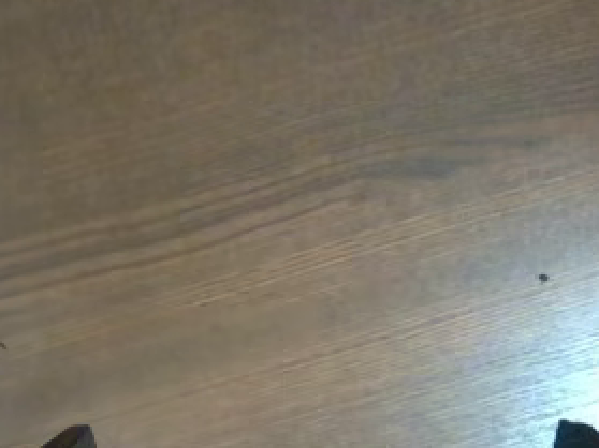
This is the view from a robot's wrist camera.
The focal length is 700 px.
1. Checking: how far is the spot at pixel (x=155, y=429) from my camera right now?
approximately 14.4 in
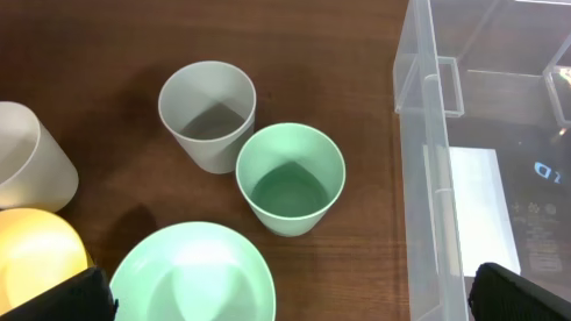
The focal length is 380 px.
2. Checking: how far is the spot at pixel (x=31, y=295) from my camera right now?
approximately 12.3 in
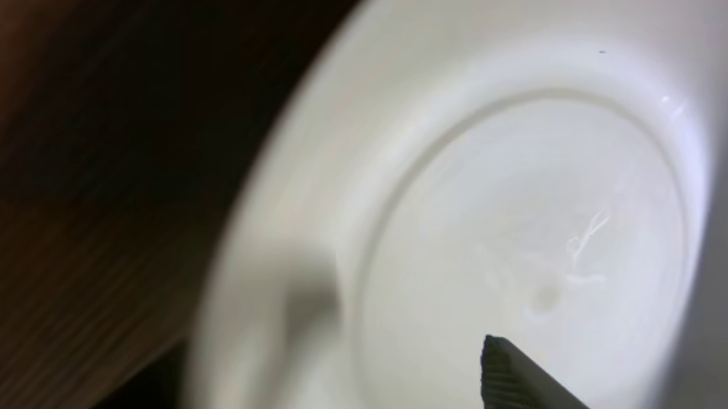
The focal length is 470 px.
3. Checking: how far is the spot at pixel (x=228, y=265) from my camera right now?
approximately 4.1 in
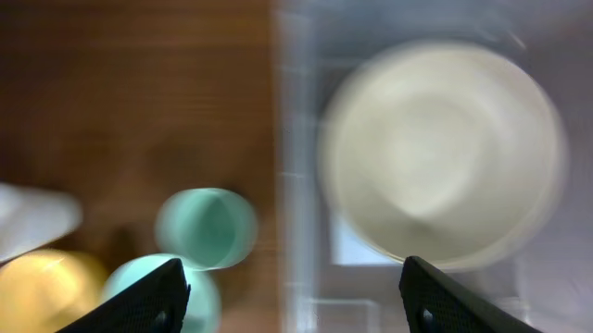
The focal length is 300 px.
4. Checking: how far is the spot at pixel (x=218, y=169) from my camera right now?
approximately 14.6 in
